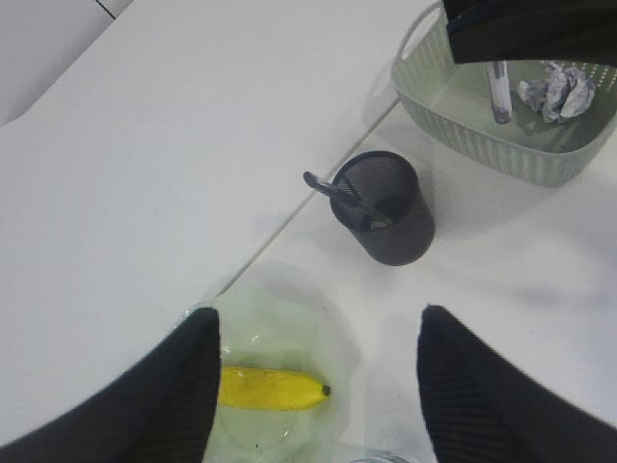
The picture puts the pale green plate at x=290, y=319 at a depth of 484 mm.
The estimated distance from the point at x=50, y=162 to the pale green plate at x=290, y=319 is 548 mm.
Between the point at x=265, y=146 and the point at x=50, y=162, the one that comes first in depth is the point at x=265, y=146.
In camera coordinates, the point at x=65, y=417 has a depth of 73 mm.
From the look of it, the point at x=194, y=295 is 584 mm from the camera.
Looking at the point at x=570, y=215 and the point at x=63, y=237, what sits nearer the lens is the point at x=570, y=215.
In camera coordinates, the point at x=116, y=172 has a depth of 724 mm.
